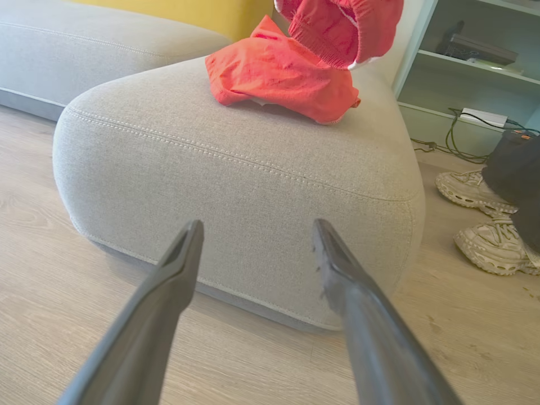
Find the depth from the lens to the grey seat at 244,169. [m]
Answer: approx. 0.339 meters
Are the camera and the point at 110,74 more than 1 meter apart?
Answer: no
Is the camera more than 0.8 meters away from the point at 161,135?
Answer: no
